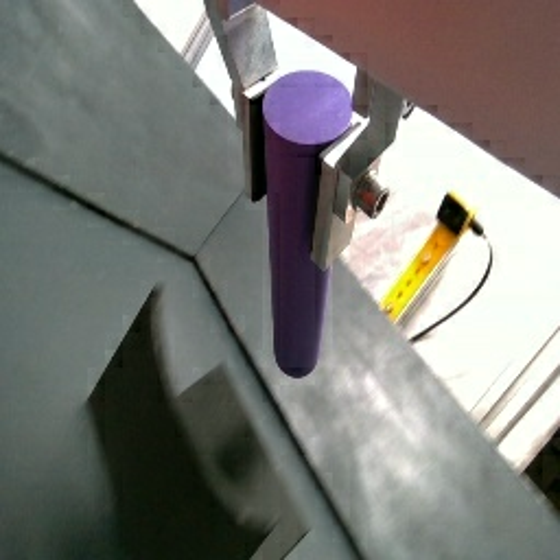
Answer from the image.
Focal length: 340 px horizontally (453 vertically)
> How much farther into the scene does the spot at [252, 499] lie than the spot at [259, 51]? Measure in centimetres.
roughly 12.0 cm
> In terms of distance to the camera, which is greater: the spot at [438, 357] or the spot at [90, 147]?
the spot at [438, 357]
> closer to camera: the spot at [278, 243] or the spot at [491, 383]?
the spot at [278, 243]
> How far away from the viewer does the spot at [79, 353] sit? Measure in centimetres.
roughly 23.6 cm
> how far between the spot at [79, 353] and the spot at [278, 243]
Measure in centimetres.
roughly 17.1 cm
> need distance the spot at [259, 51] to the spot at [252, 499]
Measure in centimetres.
roughly 21.4 cm
